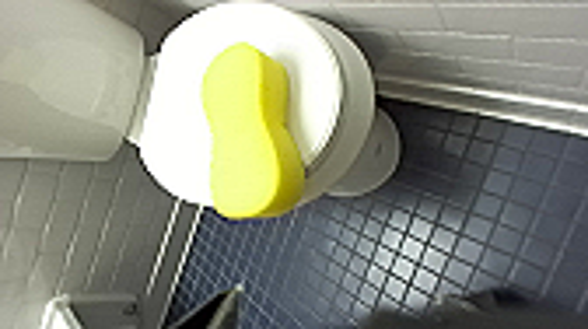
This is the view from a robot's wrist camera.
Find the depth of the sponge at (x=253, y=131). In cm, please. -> 37.7 centimetres
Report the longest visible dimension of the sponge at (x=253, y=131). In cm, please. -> 22.4 centimetres
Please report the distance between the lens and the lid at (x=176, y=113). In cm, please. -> 60.4 centimetres
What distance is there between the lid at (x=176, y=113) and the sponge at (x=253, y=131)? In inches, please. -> 11.6 inches
